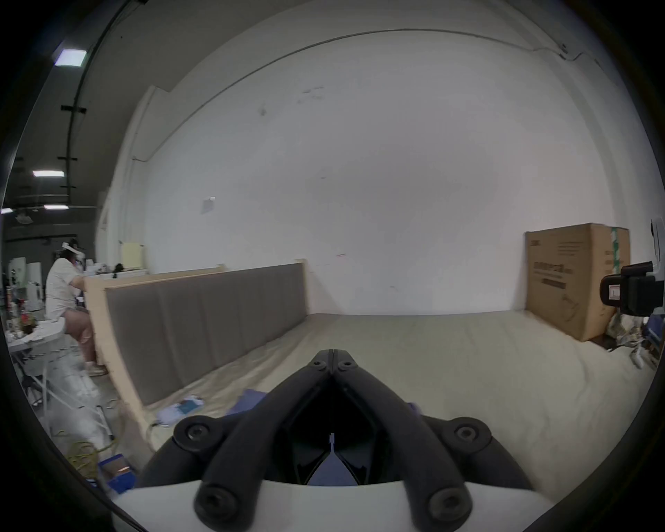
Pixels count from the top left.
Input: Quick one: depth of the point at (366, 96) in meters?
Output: 1.118 m
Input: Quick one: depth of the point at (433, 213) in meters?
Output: 1.069 m
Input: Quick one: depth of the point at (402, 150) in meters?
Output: 1.089 m
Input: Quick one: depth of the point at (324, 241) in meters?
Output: 1.325 m
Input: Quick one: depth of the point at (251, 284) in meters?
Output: 0.832 m
